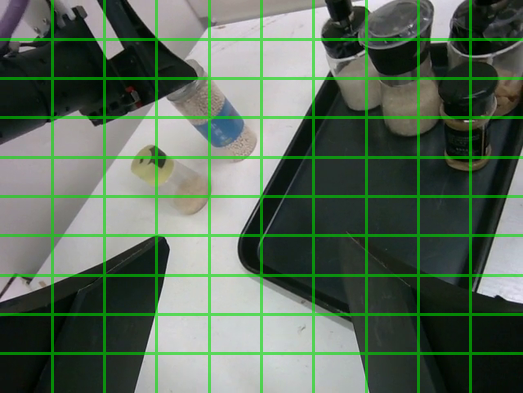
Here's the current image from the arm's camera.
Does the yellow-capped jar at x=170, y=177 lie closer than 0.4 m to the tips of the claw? Yes
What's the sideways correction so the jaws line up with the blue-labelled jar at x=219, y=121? 0.051 m left
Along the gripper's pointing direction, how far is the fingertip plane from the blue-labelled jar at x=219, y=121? Approx. 0.274 m
